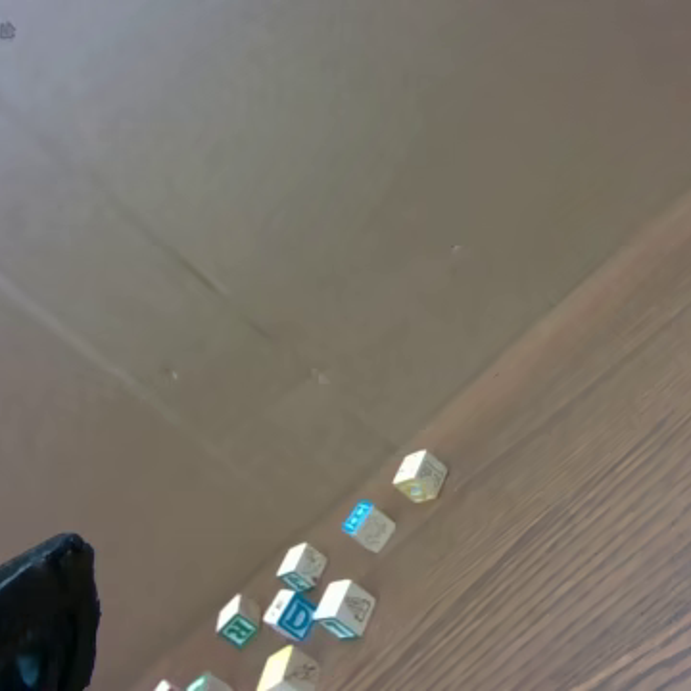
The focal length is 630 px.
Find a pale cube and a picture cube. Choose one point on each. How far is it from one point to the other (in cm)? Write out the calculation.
Pale cube: at (286, 663), depth ≈ 45.1 cm
Picture cube: at (346, 603), depth ≈ 46.9 cm
Difference in the image plane ≈ 5.5 cm
Depth difference = 46.9 − 45.1 = 1.8 cm
Total distance = √(difference in the image plane² + depth difference²) = √(5.5² + 1.8²) = 5.8 cm
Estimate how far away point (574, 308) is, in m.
0.59
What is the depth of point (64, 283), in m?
0.58
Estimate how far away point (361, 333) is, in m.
0.62
